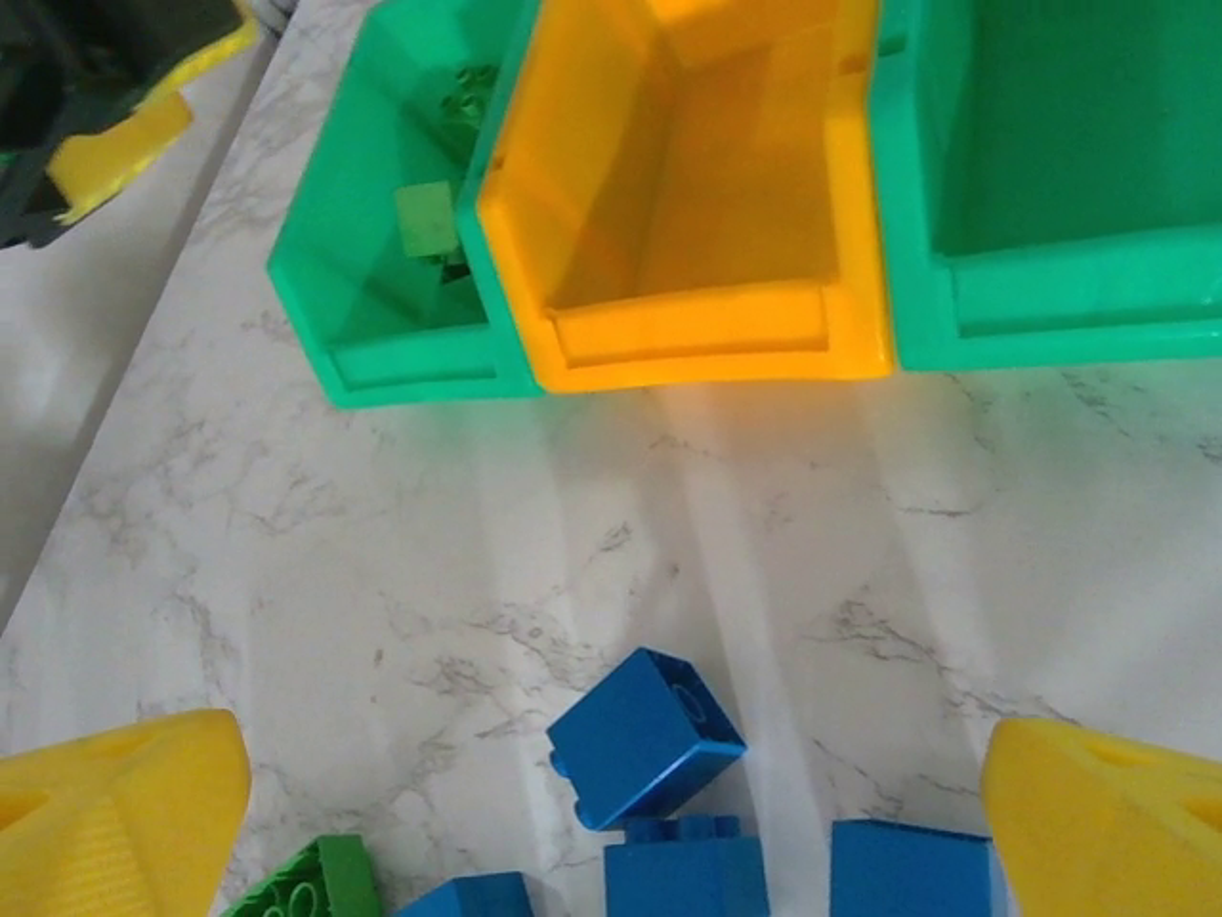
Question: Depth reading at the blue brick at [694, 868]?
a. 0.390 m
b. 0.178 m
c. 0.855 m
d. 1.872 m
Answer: b. 0.178 m

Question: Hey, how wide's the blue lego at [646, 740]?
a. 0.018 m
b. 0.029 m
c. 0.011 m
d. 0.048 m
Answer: d. 0.048 m

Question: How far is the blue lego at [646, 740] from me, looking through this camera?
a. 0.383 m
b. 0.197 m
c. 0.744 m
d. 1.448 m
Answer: b. 0.197 m

